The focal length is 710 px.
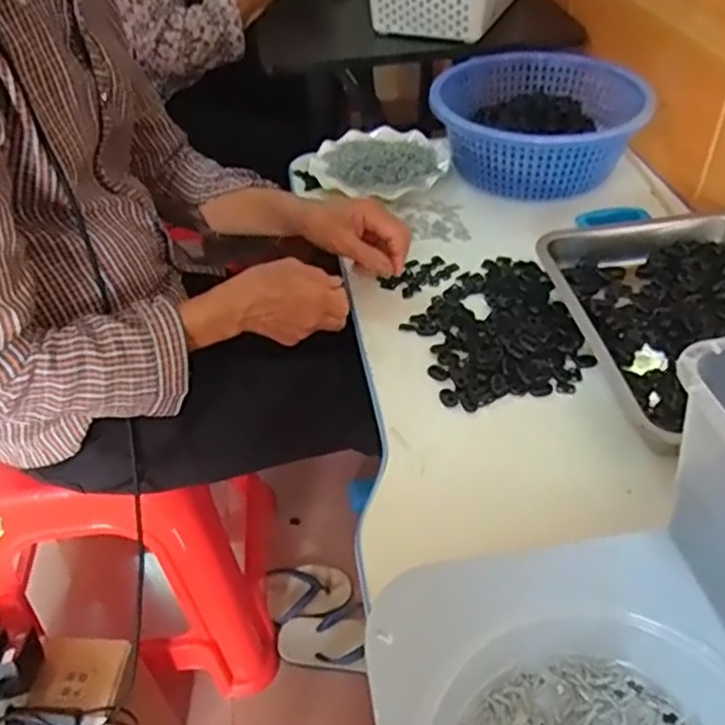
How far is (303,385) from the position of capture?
800mm

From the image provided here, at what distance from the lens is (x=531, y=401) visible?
2.178 feet

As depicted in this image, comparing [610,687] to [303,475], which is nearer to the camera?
[610,687]

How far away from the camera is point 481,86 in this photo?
1.00 m

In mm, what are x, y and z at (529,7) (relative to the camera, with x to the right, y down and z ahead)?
(268, -571, 1140)

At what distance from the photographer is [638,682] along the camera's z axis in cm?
40.2

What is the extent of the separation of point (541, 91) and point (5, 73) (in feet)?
2.40

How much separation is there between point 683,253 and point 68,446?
27.41 inches

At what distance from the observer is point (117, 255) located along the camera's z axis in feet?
2.37

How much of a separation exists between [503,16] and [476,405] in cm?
77.2

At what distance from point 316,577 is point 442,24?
901 mm

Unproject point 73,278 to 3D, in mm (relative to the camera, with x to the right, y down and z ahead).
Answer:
(-278, -80, 682)

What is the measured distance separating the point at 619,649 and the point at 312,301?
1.312ft

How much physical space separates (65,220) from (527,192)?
1.771 feet

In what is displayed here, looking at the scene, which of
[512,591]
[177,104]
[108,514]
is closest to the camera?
[512,591]

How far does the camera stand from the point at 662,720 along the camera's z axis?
39.2cm

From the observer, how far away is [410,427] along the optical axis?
0.66 meters

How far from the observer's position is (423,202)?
915mm

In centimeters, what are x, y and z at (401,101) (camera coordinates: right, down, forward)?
(15.2, -101.5, 275.6)

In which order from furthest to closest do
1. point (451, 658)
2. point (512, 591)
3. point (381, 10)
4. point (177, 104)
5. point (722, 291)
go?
1. point (177, 104)
2. point (381, 10)
3. point (722, 291)
4. point (512, 591)
5. point (451, 658)

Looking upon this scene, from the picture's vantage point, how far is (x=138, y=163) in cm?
81.3

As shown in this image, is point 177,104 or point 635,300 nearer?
point 635,300

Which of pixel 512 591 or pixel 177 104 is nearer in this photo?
pixel 512 591
